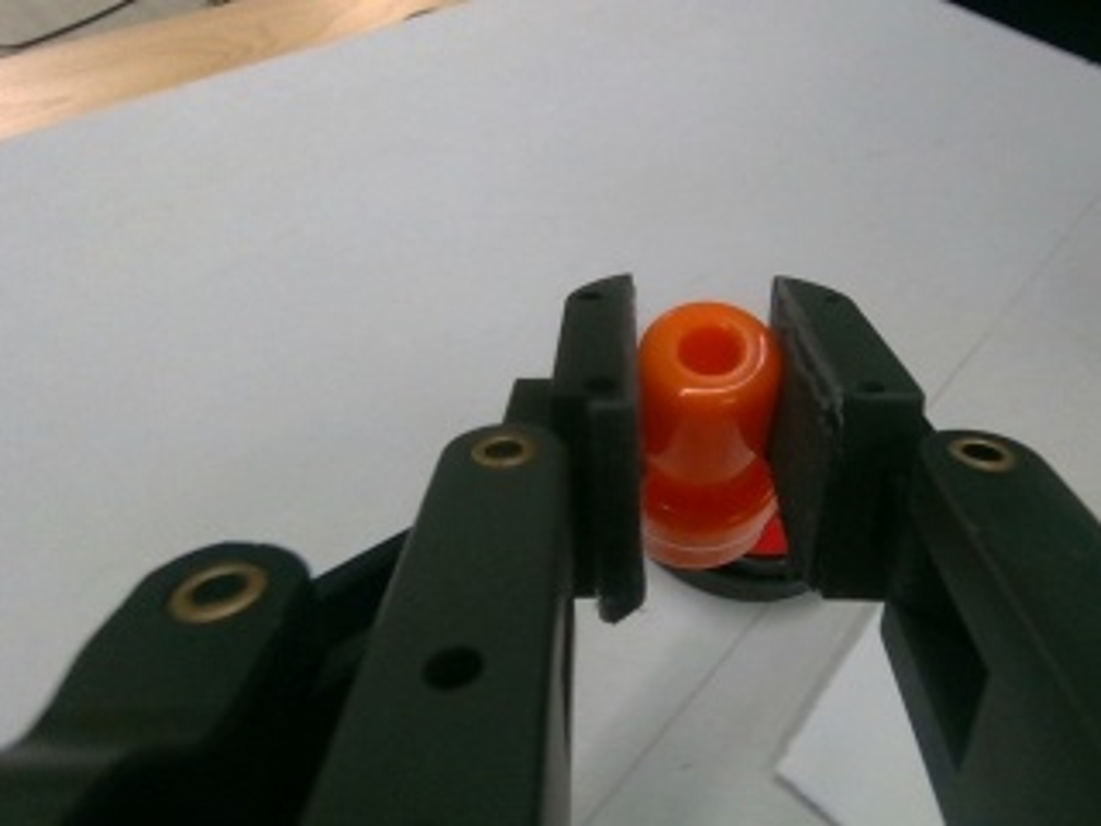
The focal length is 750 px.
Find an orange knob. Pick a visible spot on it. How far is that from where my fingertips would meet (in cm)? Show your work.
Where the fingertips would meet: pixel (683, 381), depth ≈ 10.8 cm
Orange knob: pixel (707, 349), depth ≈ 10.5 cm
Ahead = object depth − fingertip depth = 10.5 − 10.8 = -0.3 cm
Right of the fingertips ≈ 0.3 cm
Down from the fingertips ≈ -0.4 cm
Total distance = √(ahead² + right² + down²) = √((-0.3)² + 0.3² + (-0.4)²) = 0.6 cm
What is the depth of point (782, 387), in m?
0.103
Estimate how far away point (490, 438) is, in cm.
7.9
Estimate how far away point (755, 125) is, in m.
0.331
